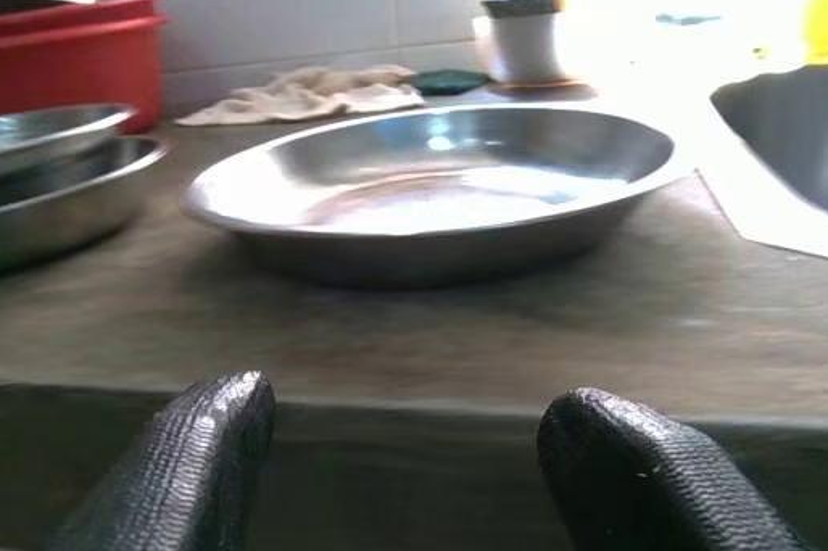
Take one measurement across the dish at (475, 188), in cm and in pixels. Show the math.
True span ~ 15.4 cm
Opposite edges: (220, 228), (682, 157)
Apparent span = sqrt((682 - 220)**2 + (228 - 157)**2) = 467 px
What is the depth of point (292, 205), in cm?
28.2
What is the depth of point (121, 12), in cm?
52.0
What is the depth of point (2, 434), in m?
0.203
